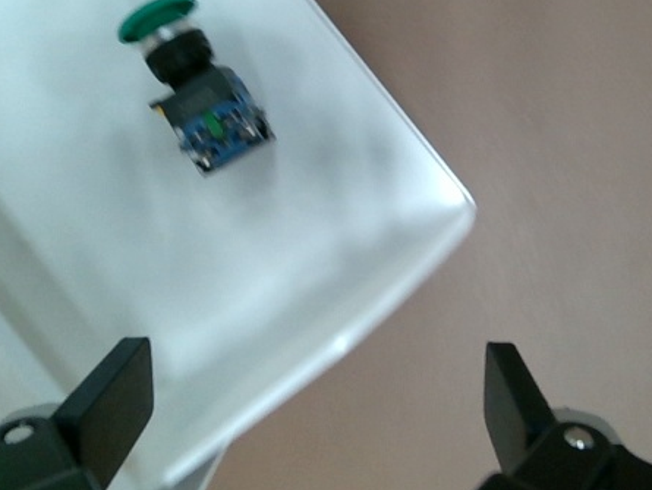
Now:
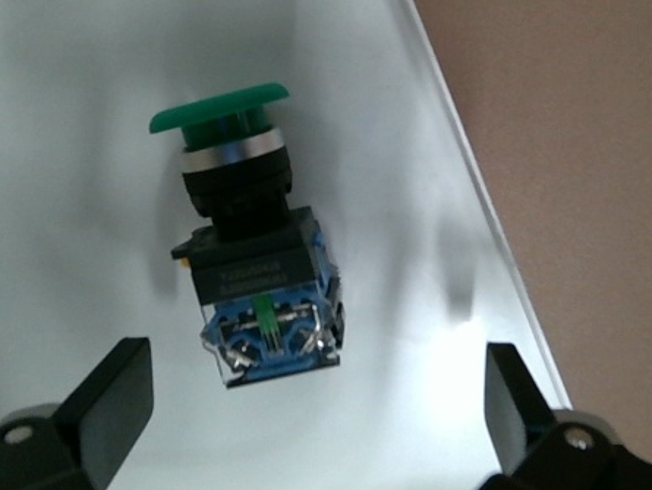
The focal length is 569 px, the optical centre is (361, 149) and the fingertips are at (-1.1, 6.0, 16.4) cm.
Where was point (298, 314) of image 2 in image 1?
[231, 119]
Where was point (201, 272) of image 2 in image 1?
[168, 109]
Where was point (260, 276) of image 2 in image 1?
[202, 100]
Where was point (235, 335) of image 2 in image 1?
[199, 144]
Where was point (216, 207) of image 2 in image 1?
[167, 69]
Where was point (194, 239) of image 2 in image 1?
[161, 97]
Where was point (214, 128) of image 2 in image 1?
[154, 24]
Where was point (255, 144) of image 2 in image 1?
[180, 26]
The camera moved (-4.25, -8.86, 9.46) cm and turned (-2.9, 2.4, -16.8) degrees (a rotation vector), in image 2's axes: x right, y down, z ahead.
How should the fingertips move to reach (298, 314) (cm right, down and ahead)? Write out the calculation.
Match in image 1: (231, 119)
Lens distortion: small
Corrected for the turn = (231, 119) rotated by (2.9, -2.4, 16.8) degrees = (224, 50)
Disparity in y = 50 - 314 = -264 px
Pixels from centre = 50 - 149 = -99 px
Depth = (focal length · move down - pixels from centre · move ahead) / disparity = (569 · (-8.86) - (-99) · 9.46) / (-264) = (-5041.34 - (-936.54)) / (-264) = -4104.8 / (-264) = 15.5 cm
Right of the camera = (x - centre x) · depth / focal length = (298 - 361) · 15.5 / 569 = -1.7 cm
Down from the camera = (y - centre y) · depth / focal length = (314 - 149) · 15.5 / 569 = 4.5 cm
Offset = (right, down, depth) - fingertips = (-1.7, 4.5, 15.5) - (-1.1, 6.0, 16.4) = (-0.6, -1.5, -0.9) cm
Would closing now pinch that exact spot? maybe
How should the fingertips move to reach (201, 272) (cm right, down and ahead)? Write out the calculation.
Match in image 1: (168, 109)
Lens distortion: small
Corrected for the turn = (168, 109) rotated by (2.9, -2.4, 16.8) degrees = (164, 21)
Disparity in y = 21 - 272 = -251 px
Pixels from centre = 21 - 149 = -128 px
Depth = (focal length · move down - pixels from centre · move ahead) / disparity = (569 · (-8.86) - (-128) · 9.46) / (-251) = (-5041.34 - (-1210.88)) / (-251) = -3830.46 / (-251) = 15.3 cm
Right of the camera = (x - centre x) · depth / focal length = (201 - 361) · 15.3 / 569 = -4.3 cm
Down from the camera = (y - centre y) · depth / focal length = (272 - 149) · 15.3 / 569 = 3.3 cm
Offset = (right, down, depth) - fingertips = (-4.3, 3.3, 15.3) - (-1.1, 6.0, 16.4) = (-3.2, -2.7, -1.1) cm
Would closing now pinch that exact spot? no
